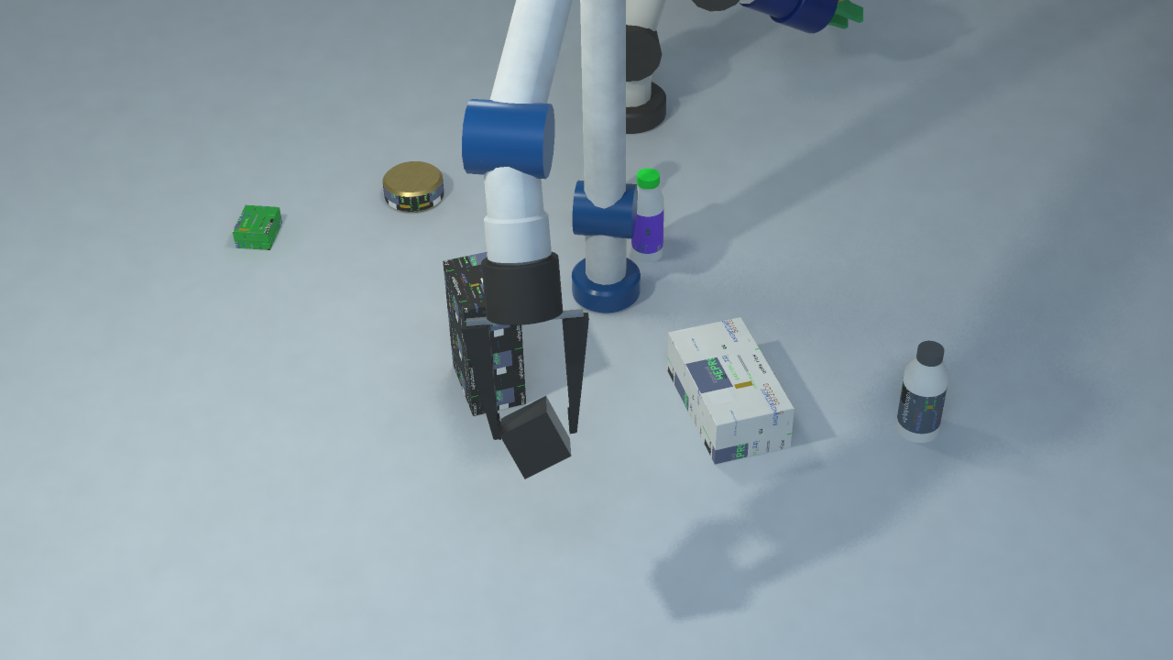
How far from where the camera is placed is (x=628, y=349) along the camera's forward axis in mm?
1932

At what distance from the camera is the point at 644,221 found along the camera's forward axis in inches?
79.56

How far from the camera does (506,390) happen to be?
1.834 m

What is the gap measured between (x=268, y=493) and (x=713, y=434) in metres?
0.514

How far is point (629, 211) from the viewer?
6.208ft

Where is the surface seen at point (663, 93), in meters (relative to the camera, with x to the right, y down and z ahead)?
(0.116, -0.360, 2.323)

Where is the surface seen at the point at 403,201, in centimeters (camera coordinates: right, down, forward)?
(-25.6, -18.0, 214.3)

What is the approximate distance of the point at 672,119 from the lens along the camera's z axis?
233.0 centimetres

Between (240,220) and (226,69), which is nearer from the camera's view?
(240,220)

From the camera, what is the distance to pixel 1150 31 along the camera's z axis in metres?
2.506

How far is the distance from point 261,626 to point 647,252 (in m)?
0.742

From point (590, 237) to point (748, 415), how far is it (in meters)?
0.338

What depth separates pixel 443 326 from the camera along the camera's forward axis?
1972 mm

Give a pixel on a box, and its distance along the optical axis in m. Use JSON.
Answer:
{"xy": [729, 390], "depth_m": 1.778}

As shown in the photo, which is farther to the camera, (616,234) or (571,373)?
(616,234)

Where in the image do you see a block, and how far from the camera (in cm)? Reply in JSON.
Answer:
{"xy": [535, 437], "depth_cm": 145.8}

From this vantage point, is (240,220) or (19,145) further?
(19,145)

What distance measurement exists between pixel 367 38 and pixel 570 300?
76.5 cm

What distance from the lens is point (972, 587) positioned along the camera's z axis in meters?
1.634
